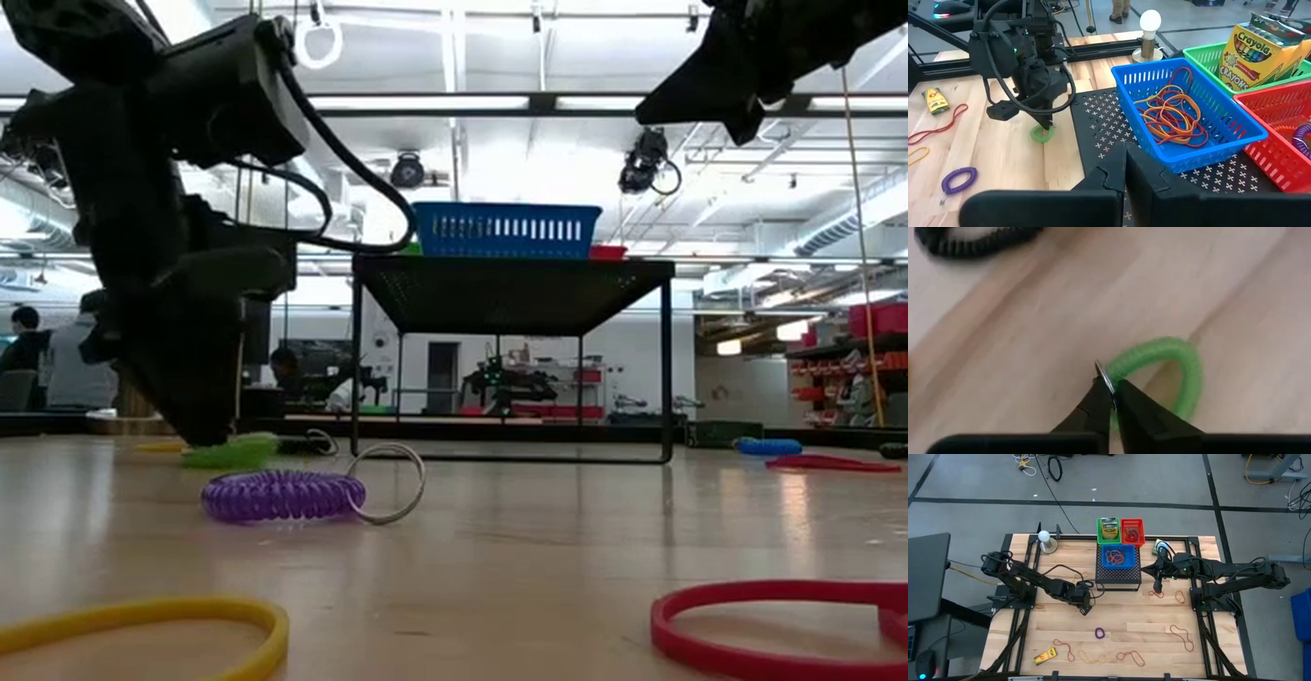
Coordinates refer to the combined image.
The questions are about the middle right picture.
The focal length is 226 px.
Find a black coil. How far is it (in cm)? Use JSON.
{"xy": [973, 239], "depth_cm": 10.0}
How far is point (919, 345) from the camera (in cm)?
9.9
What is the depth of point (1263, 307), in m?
0.12
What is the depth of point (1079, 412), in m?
0.07
